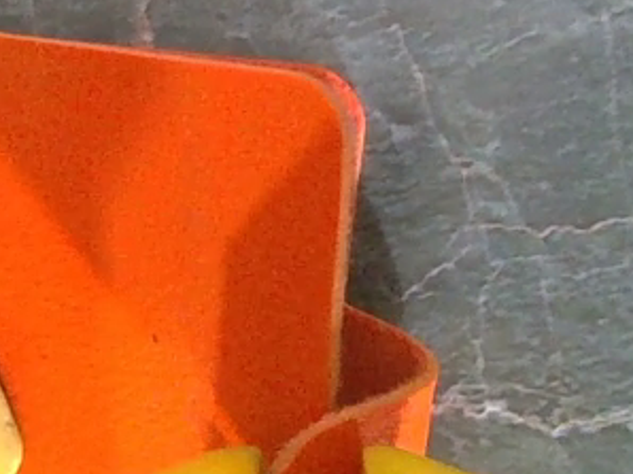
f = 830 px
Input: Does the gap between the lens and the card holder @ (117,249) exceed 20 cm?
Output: No.
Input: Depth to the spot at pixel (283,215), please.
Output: 9.2 cm.
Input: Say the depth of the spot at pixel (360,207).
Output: 10.8 cm.
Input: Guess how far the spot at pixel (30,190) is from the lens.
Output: 10.6 cm.
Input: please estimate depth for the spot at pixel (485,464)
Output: 10.7 cm.
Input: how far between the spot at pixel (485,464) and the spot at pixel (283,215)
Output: 4.2 cm.
